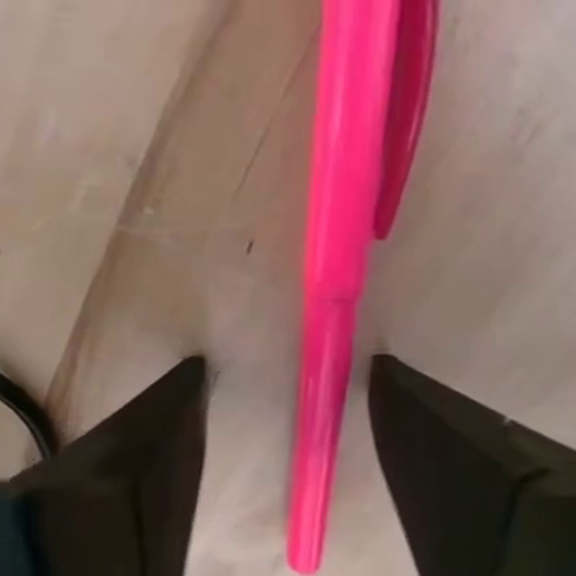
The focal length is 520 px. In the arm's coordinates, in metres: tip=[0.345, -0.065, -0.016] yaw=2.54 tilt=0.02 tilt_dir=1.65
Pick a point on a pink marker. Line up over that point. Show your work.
Pink marker: pixel (376, 31)
Where the gripper would land: (292, 383)
Offset right in the picture ≈ 0.009 m
Offset up in the picture ≈ 0.065 m
Picture right, in the arm's axes = (cos(yaw), sin(yaw)) = (cos(2.54), sin(2.54)) = (-0.824, 0.566)
Picture up, in the arm's axes = (-sin(yaw), cos(yaw)) = (-0.566, -0.824)
Move = offset right × picture right + offset up × picture up = 0.009 × (-0.824, 0.566) + 0.065 × (-0.566, -0.824) = (-0.044, -0.048) m
Target = tip + move = (0.345, -0.065) + (-0.044, -0.048) = (0.301, -0.113) m
Length of the move = √((-0.044)² + (-0.048)²) = 0.065 m
Lined up already (within 0.02 m)? 0.065 ≥ 0.02, so no
